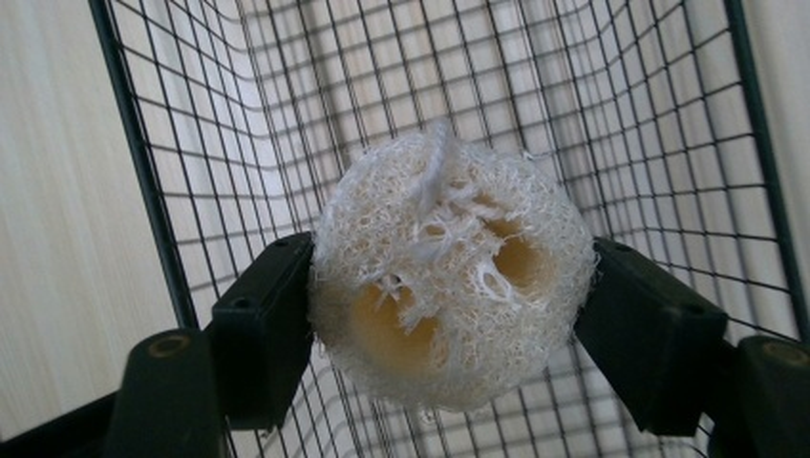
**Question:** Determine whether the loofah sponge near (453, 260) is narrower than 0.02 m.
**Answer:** Nope.

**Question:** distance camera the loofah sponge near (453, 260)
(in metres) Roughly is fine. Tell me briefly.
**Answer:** The estimated depth of the loofah sponge near (453, 260) from the camera is 0.07 m.

